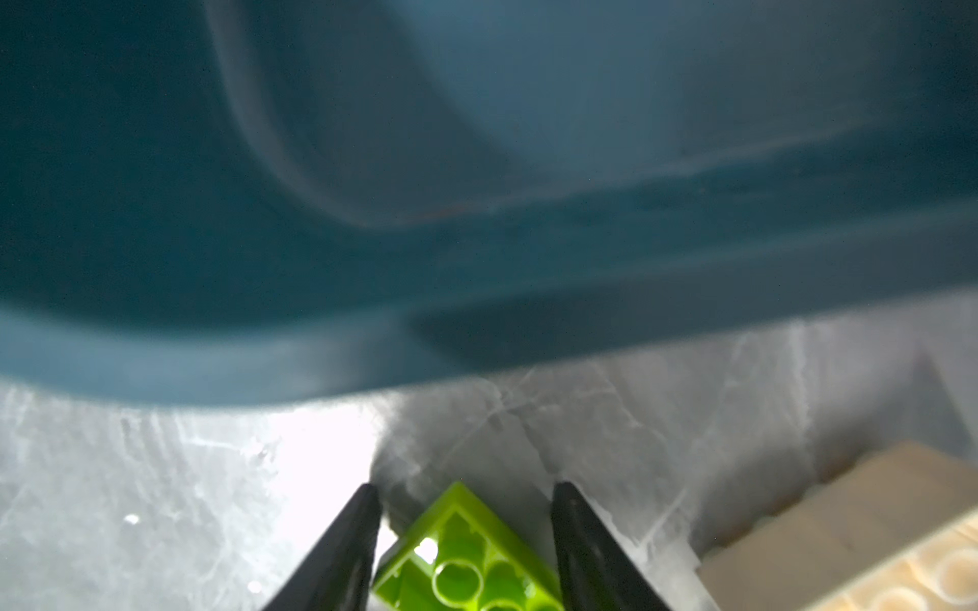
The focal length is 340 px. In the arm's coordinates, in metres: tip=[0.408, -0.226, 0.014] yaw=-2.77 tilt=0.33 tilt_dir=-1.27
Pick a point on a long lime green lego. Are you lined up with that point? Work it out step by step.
Long lime green lego: pixel (460, 563)
Spot straight below the gripper: (468, 506)
Error right in the picture: about -0.003 m
Error up in the picture: about -0.007 m
Picture right, in the arm's axes = (cos(yaw), sin(yaw)) = (cos(-2.77), sin(-2.77)) = (-0.932, -0.363)
Picture up, in the arm's axes = (-sin(yaw), cos(yaw)) = (0.363, -0.932)
Move = error right * picture right + error up * picture up = -0.003 * (-0.932, -0.363) + (-0.007) * (0.363, -0.932) = (0.000, 0.008) m
New position = tip + move = (0.408, -0.226) + (0.000, 0.008) = (0.408, -0.218) m
Distance to move = sqrt(0.000^2 + 0.008^2) = 0.008 m
Lined up (within 0.02 m)? 0.008 < 0.02, so yes
